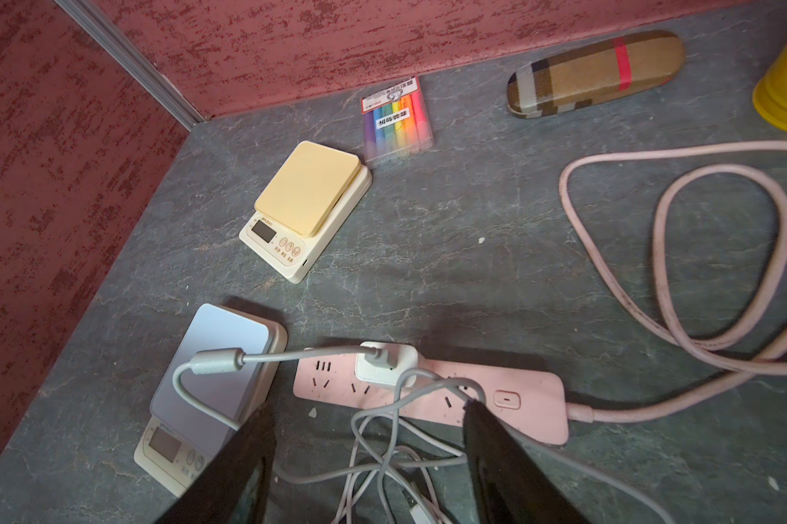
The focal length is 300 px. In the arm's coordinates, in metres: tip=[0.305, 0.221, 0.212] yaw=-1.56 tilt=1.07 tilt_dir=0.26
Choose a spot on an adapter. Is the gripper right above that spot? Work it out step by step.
Adapter: pixel (378, 371)
Going straight down, the gripper lands at: (465, 440)
Offset right in the image ≈ -0.041 m
Offset up in the image ≈ 0.037 m
Image right, in the arm's axes = (cos(yaw), sin(yaw)) = (cos(-1.56), sin(-1.56)) = (0.011, -1.000)
Image up, in the arm's axes = (-sin(yaw), cos(yaw)) = (1.000, 0.011)
Move = offset right · image right + offset up · image up = -0.041 · (0.011, -1.000) + 0.037 · (1.000, 0.011) = (0.037, 0.041) m
New position = tip + move = (0.305, 0.221) + (0.037, 0.041) = (0.342, 0.262) m
Length of the move = √(0.037² + 0.041²) = 0.055 m
Lined up (within 0.02 m)? 0.055 ≥ 0.02, so no
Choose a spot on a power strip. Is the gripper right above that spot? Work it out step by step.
Power strip: pixel (522, 393)
Going straight down, the gripper lands at: (465, 440)
Offset right in the image ≈ 0.049 m
Offset up in the image ≈ 0.027 m
Image right, in the arm's axes = (cos(yaw), sin(yaw)) = (cos(-1.56), sin(-1.56)) = (0.011, -1.000)
Image up, in the arm's axes = (-sin(yaw), cos(yaw)) = (1.000, 0.011)
Move = offset right · image right + offset up · image up = 0.049 · (0.011, -1.000) + 0.027 · (1.000, 0.011) = (0.028, -0.049) m
New position = tip + move = (0.305, 0.221) + (0.028, -0.049) = (0.333, 0.172) m
Length of the move = √(0.028² + (-0.049)²) = 0.056 m
Lined up (within 0.02 m)? 0.056 ≥ 0.02, so no
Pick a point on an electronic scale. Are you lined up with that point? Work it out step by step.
Electronic scale: pixel (306, 202)
Going straight down, the gripper lands at: (465, 440)
Offset right in the image ≈ -0.157 m
Offset up in the image ≈ 0.251 m
Image right, in the arm's axes = (cos(yaw), sin(yaw)) = (cos(-1.56), sin(-1.56)) = (0.011, -1.000)
Image up, in the arm's axes = (-sin(yaw), cos(yaw)) = (1.000, 0.011)
Move = offset right · image right + offset up · image up = -0.157 · (0.011, -1.000) + 0.251 · (1.000, 0.011) = (0.249, 0.160) m
New position = tip + move = (0.305, 0.221) + (0.249, 0.160) = (0.554, 0.381) m
Length of the move = √(0.249² + 0.160²) = 0.296 m
Lined up (within 0.02 m)? 0.296 ≥ 0.02, so no
